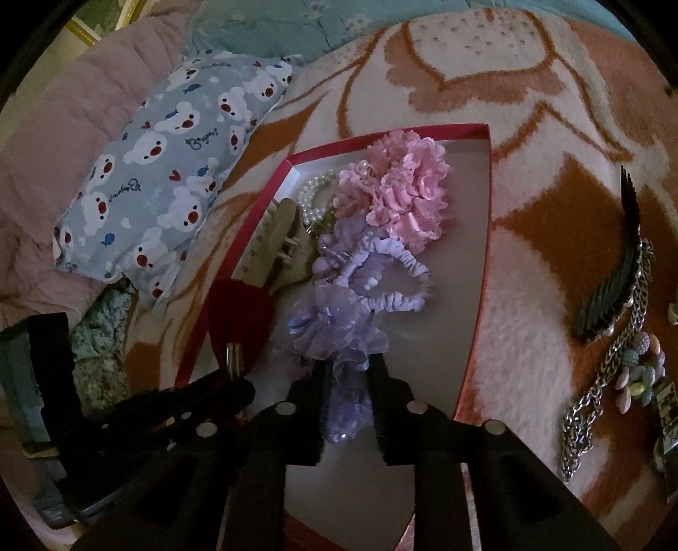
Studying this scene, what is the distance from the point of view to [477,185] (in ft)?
0.487

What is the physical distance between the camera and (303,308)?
0.135 meters

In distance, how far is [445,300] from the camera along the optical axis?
5.31 inches

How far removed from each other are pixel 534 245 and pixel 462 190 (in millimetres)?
60

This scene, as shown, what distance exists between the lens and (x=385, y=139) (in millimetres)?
168

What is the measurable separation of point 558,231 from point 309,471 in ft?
0.698

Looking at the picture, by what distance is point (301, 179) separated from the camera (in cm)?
25.8

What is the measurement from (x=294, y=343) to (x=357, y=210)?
0.298ft

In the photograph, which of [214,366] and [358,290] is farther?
[214,366]

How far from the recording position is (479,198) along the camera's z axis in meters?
0.144

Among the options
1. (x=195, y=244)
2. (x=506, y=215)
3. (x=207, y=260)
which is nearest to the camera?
(x=506, y=215)

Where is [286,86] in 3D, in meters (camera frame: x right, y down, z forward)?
(-0.113, -0.407, 0.394)

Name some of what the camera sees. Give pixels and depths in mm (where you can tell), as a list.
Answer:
- pearl bracelet (309, 198)
- purple organza scrunchie (334, 322): 128 mm
- pink scrunchie (407, 190): 141 mm
- black comb clip (617, 274)

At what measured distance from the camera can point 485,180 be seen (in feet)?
0.479

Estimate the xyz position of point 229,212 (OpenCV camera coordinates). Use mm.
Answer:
(-157, -109, 327)

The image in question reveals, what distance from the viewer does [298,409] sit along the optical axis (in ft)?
0.270

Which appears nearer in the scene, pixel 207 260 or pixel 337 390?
pixel 337 390

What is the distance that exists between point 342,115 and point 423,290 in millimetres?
273
